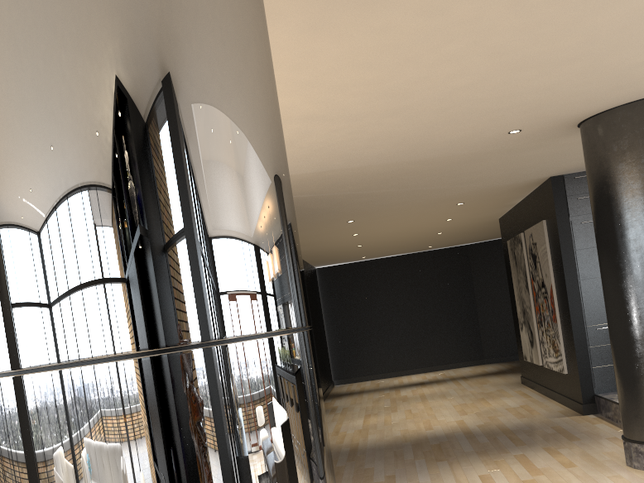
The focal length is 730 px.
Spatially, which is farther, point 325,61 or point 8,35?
point 325,61

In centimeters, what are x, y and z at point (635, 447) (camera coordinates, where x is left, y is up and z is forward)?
(-242, -158, 547)

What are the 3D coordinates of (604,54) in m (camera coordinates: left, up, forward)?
(-1.58, 1.03, 4.24)

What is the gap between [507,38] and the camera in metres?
3.75

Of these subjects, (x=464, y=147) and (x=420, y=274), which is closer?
(x=464, y=147)

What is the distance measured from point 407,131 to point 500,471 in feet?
9.75

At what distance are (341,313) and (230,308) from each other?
1577cm

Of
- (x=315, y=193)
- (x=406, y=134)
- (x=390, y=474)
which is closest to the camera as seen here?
(x=406, y=134)

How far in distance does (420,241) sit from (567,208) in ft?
19.4

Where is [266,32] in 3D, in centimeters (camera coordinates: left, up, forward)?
(9, 34, 124)

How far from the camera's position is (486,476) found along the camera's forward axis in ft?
19.5

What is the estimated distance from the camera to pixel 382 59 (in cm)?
377

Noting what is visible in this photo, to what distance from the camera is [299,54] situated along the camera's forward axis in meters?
3.54

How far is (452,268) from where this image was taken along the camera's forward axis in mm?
16527

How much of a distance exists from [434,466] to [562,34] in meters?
4.20

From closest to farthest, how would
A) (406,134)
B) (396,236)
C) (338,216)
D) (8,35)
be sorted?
1. (8,35)
2. (406,134)
3. (338,216)
4. (396,236)

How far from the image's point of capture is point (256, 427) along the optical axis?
3.09 ft

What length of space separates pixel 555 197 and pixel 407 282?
836 cm

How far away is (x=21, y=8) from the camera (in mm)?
918

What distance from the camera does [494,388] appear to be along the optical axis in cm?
1174

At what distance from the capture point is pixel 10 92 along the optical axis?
914 millimetres

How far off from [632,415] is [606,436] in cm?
148
